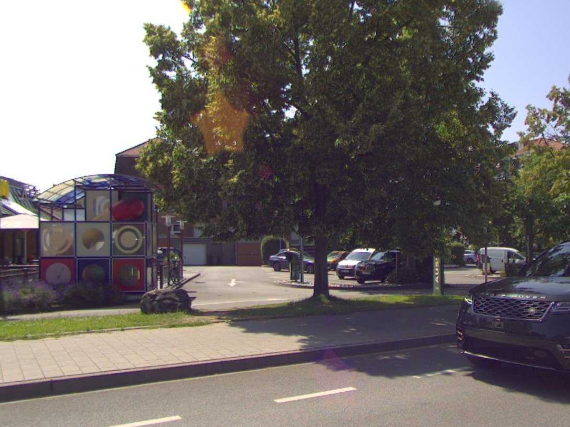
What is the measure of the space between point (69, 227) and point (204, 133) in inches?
345

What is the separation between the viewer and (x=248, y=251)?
5115 centimetres

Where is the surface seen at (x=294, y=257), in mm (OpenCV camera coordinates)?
(449, 2027, 24844)

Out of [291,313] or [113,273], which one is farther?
[113,273]

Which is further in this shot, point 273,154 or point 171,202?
point 171,202

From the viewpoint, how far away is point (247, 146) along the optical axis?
11.3 m

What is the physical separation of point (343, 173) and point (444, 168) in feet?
8.86

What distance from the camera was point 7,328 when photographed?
7983 millimetres

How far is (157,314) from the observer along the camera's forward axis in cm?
988

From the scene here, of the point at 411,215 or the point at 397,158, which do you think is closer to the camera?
the point at 397,158

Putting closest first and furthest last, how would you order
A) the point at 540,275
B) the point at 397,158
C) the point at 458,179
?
the point at 540,275
the point at 397,158
the point at 458,179

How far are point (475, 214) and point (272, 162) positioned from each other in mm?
4879

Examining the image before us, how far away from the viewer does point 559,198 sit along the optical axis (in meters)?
20.0

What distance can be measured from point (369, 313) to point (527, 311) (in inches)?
185

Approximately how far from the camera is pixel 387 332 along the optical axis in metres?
8.33

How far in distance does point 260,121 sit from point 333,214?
262cm

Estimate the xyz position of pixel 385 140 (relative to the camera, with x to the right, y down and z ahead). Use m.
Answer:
(2.03, -1.41, 10.53)

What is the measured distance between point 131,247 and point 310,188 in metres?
8.08

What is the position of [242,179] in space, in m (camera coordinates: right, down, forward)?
(-0.86, -0.66, 10.64)

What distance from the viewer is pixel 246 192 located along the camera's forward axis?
1291cm

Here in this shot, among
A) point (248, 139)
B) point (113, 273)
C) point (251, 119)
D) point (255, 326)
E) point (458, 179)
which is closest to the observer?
point (255, 326)

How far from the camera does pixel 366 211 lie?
1192 cm

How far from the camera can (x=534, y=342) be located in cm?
577
